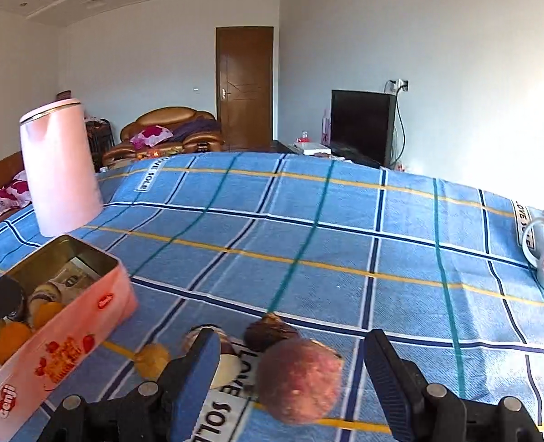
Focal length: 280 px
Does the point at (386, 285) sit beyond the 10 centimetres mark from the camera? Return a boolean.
true
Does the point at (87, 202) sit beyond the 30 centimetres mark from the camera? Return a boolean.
true
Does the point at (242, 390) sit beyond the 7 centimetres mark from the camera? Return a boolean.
true
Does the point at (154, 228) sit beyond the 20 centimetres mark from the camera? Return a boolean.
true
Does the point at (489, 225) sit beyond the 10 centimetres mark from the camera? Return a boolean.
true
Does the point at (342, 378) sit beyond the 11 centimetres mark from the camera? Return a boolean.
true
